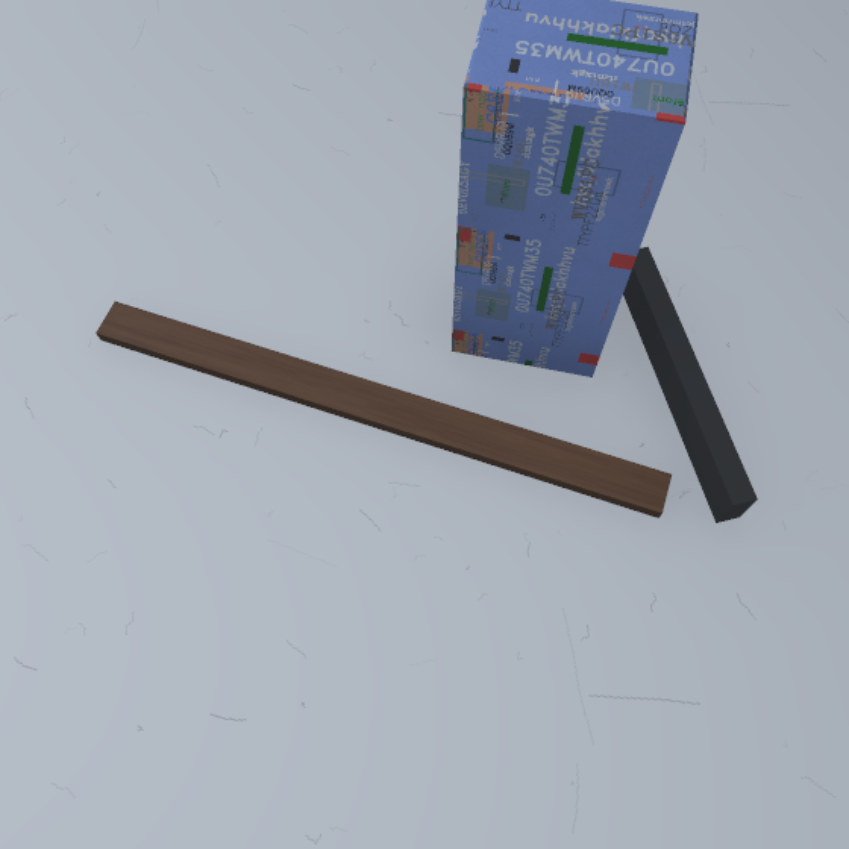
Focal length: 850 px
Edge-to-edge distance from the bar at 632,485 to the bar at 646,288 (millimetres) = 10 mm
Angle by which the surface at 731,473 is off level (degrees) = 0 deg
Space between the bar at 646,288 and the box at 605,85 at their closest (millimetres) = 7 mm
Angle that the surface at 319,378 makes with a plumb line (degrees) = 90 deg
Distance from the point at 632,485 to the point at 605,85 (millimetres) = 130 mm
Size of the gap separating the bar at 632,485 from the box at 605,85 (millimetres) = 22 mm
